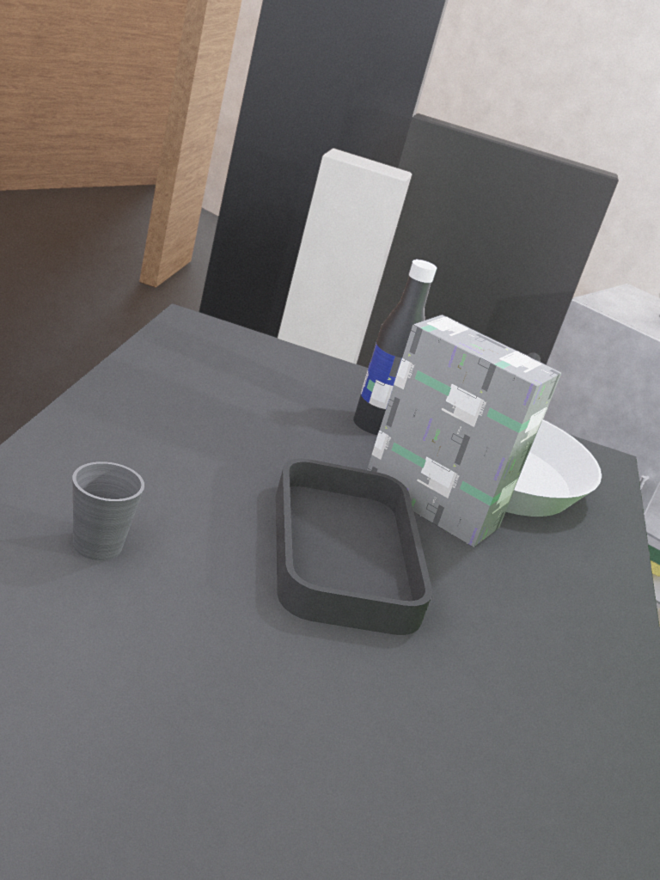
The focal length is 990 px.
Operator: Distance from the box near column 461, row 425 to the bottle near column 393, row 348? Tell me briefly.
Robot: Approximately 0.2 m.
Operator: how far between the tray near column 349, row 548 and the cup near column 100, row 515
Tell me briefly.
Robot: I get 0.3 m.
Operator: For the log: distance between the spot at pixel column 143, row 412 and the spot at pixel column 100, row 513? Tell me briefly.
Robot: Roughly 0.3 m in a straight line.
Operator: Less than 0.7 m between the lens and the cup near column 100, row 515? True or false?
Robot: false
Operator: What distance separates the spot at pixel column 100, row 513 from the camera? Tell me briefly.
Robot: Its depth is about 0.9 m.
